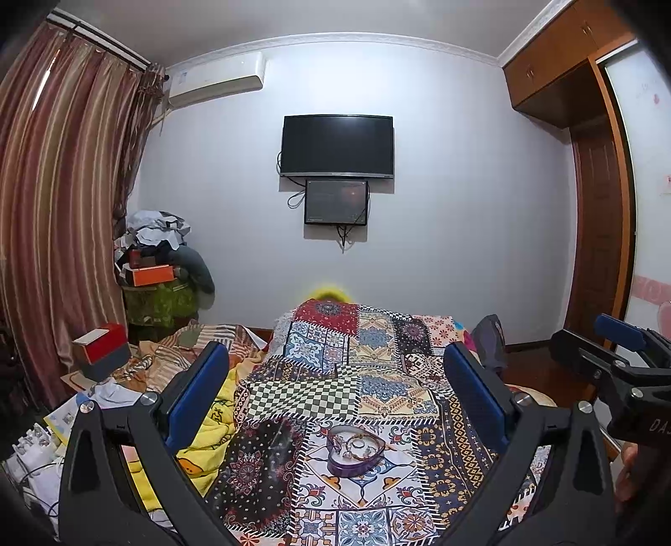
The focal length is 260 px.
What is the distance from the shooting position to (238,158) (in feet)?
5.36

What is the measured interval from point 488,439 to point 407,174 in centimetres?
173.6

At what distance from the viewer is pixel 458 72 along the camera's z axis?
1.42m

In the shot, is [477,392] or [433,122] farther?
[433,122]

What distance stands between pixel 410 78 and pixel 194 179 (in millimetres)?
1803

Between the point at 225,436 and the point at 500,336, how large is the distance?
1767mm

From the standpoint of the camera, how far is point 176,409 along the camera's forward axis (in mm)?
65

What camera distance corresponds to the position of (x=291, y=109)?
1.56 meters

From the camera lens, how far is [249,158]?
5.347ft

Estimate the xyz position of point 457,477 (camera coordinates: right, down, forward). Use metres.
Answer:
(0.199, 0.339, 0.285)

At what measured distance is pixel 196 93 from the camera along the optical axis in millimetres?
1472

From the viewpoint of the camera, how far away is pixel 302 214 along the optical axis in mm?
1679

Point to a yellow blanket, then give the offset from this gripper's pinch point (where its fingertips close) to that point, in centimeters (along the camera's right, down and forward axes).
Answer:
(214,424), offset (-28.4, 32.1, 33.9)

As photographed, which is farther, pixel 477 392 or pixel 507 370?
pixel 507 370

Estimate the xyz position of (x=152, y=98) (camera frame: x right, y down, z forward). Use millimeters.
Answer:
(-1610, -1507, 1423)

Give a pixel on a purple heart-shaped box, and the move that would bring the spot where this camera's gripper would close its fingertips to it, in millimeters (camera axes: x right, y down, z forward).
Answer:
(355, 452), offset (32, 264, 215)

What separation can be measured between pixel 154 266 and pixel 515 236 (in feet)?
8.28

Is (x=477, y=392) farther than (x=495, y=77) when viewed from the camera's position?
No

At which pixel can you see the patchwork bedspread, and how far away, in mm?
(377, 391), 521 mm

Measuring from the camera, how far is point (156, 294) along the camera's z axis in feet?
4.35
